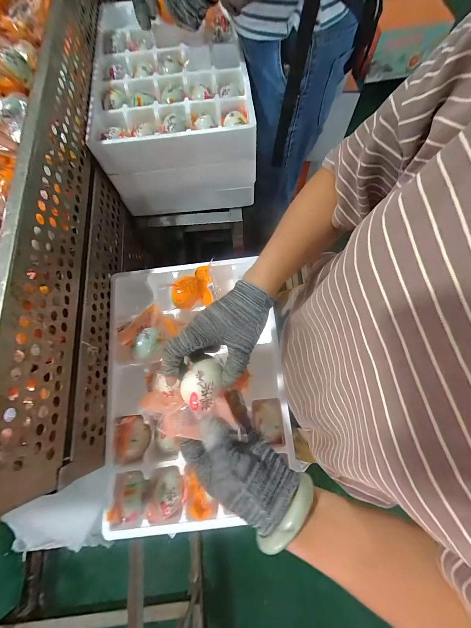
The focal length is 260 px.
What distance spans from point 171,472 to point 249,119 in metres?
0.608

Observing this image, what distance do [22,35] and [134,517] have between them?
93.9 cm

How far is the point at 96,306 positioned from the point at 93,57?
514mm

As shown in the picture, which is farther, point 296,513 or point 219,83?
point 219,83

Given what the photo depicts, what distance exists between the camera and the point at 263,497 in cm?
23.4

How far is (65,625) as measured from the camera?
0.938 meters

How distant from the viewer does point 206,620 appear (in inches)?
42.09

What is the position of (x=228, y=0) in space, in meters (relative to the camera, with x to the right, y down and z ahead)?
(-0.010, -0.481, 0.393)

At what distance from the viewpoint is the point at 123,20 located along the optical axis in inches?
24.03

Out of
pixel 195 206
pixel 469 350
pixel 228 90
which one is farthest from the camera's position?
pixel 195 206

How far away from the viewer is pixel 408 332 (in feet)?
0.542

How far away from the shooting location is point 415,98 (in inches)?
7.22

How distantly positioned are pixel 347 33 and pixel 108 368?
0.723 meters

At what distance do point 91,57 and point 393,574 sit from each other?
899 mm

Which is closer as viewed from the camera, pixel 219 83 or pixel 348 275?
pixel 348 275

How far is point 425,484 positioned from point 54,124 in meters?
0.591

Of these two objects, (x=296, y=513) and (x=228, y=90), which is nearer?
(x=296, y=513)

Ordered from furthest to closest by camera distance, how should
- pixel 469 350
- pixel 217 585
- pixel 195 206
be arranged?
1. pixel 217 585
2. pixel 195 206
3. pixel 469 350

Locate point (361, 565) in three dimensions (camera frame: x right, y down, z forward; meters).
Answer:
(0.111, 0.221, 0.226)

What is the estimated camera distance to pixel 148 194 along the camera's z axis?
0.567 meters

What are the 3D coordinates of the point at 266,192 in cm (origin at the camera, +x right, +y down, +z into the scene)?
(8.9, -34.4, 72.9)

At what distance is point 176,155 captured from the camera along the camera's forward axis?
1.579 feet

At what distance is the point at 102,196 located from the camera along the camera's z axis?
507mm
